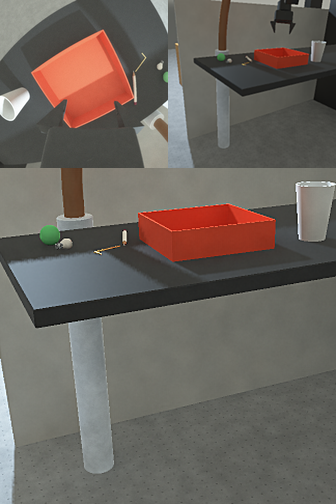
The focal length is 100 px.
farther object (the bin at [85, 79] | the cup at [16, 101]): The bin
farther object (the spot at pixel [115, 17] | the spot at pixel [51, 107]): The spot at pixel [51, 107]
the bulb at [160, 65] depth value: 11 inches
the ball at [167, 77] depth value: 11 inches
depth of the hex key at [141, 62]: 11 inches
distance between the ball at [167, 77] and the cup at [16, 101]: 20 inches
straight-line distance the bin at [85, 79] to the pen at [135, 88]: 7 inches
